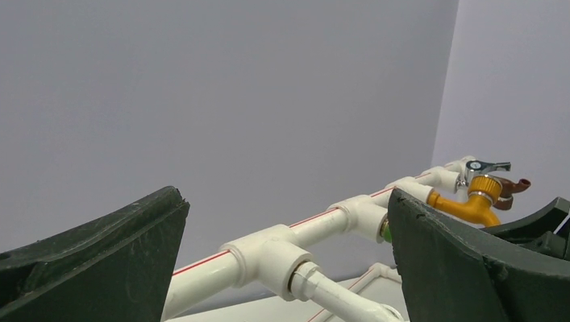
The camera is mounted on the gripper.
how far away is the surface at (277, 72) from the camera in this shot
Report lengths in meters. Roughly 0.74 m.
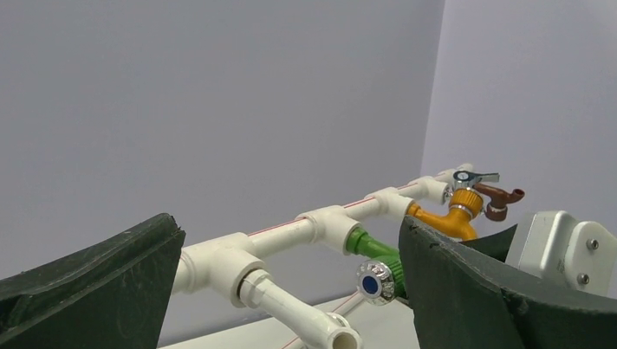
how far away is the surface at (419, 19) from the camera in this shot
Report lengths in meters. Roughly 0.94 m.
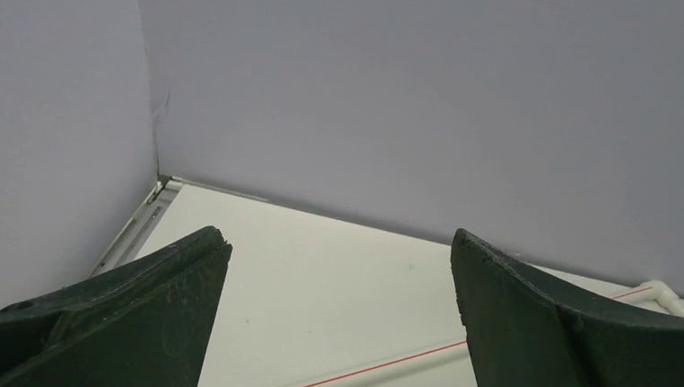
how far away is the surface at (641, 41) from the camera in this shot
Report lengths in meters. Roughly 0.48 m.
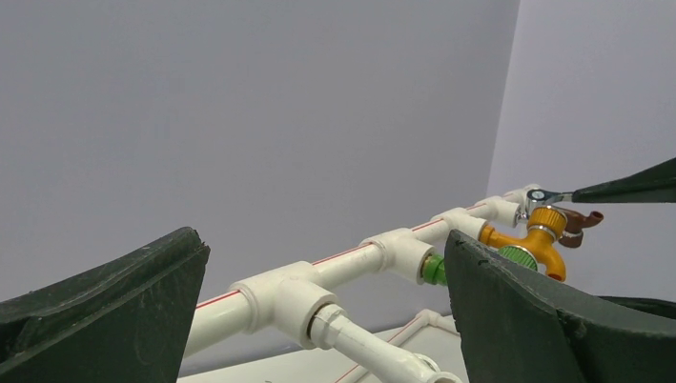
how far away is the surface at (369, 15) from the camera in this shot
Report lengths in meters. Roughly 0.77 m.
